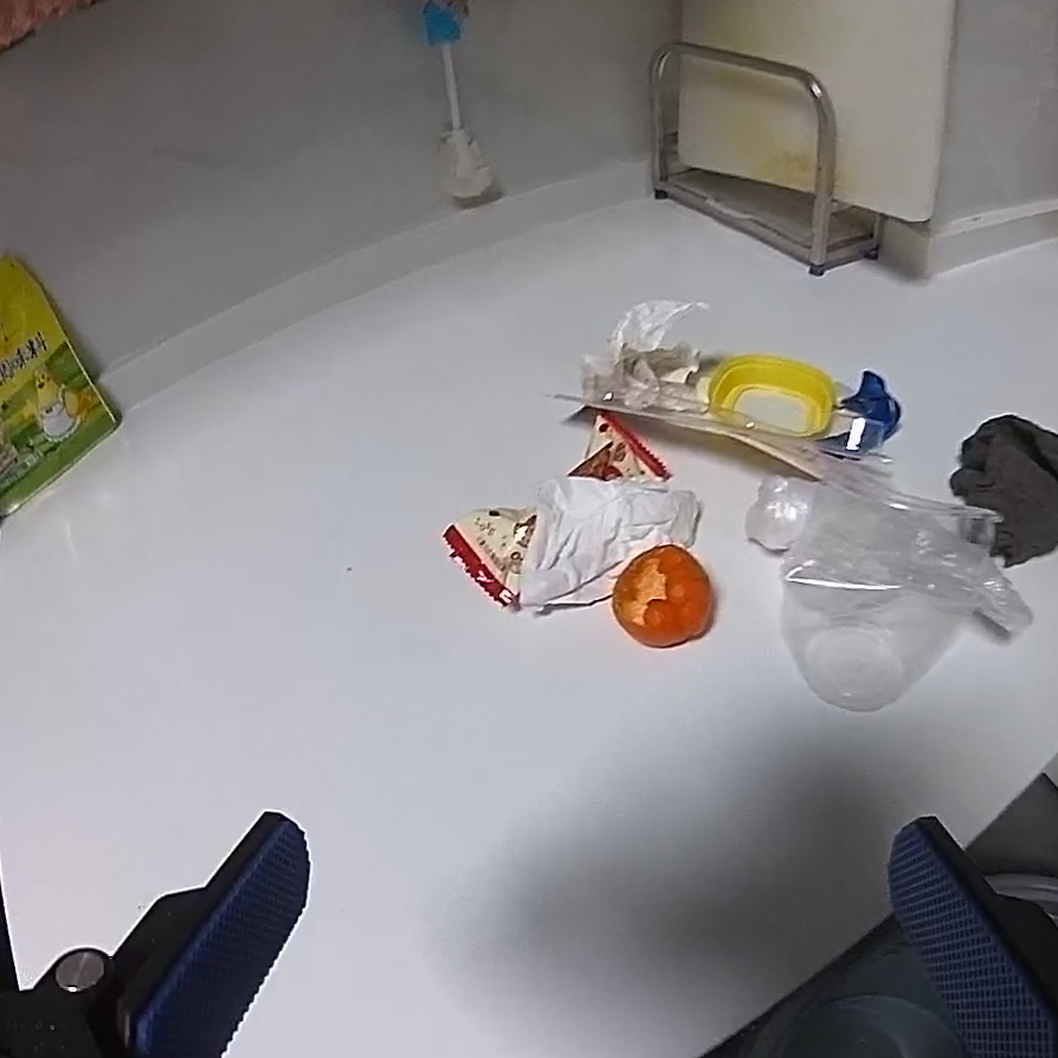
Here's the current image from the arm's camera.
Operator: Which is the more faraway one, the dark grey cloth or the blue scrap? Reply in plain English.
Robot: Probably the blue scrap.
Operator: Judging from the image, how far is the yellow-green pouch at pixel x=7, y=392 from the metal rack at pixel x=825, y=179, in centimetres? Reply in plain English.
Robot: My estimate is 63.7 cm.
Operator: Ignore everything else; how wide is the orange peel, in centimetres? Reply in plain English.
Robot: My estimate is 4.4 cm.
Operator: Looking at this photo, what's the depth of the yellow lid, in centimetres? Reply in plain English.
Robot: 42.0 cm.
Operator: Which is closer to where the photo was taken from, the yellow-green pouch or the orange peel? Reply in plain English.
Robot: That's the orange peel.
